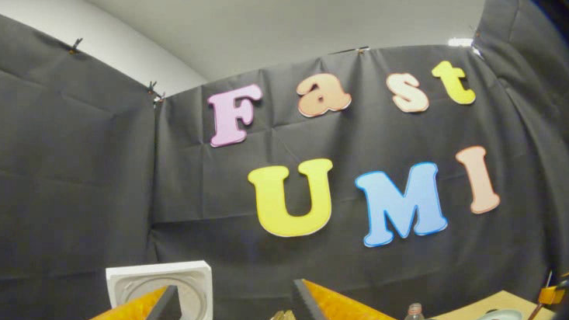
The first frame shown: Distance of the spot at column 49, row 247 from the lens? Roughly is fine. Roughly 509 millimetres from the viewpoint.
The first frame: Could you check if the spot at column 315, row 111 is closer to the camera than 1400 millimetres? yes
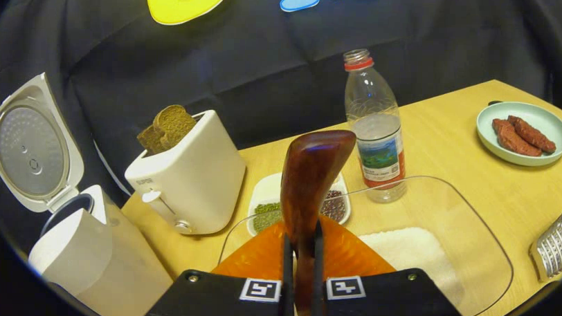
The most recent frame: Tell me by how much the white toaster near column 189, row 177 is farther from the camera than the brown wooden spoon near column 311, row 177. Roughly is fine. Estimated 211 millimetres.
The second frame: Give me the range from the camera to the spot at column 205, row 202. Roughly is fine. I'd estimate 325 millimetres.
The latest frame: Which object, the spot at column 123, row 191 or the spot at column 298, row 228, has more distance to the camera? The spot at column 123, row 191 sits farther back.
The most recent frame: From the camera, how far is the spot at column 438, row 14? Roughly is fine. The depth is 395 millimetres.
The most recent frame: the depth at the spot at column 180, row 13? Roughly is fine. Looks like 470 millimetres.
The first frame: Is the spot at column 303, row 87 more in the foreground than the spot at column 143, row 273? no
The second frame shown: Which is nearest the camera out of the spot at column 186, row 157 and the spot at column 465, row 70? The spot at column 186, row 157, I think.
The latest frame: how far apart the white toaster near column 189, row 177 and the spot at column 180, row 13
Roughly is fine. Around 553 millimetres, point to point.
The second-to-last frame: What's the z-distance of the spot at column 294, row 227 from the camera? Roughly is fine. I'd estimate 921 millimetres.
